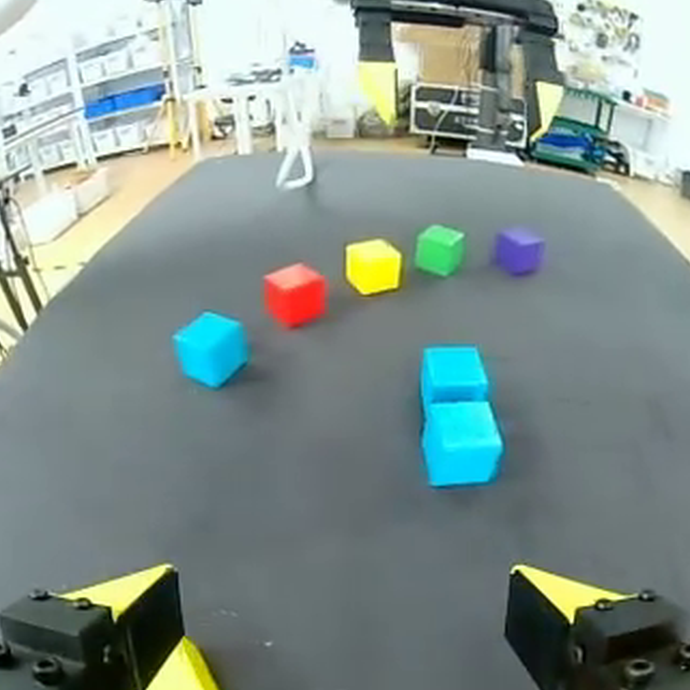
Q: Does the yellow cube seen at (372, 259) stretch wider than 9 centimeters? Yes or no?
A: no
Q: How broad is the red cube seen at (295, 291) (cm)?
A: 4.4 centimeters
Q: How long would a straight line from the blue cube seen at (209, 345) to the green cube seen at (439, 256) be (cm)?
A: 20.1 centimeters
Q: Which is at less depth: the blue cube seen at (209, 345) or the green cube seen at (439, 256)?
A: the blue cube
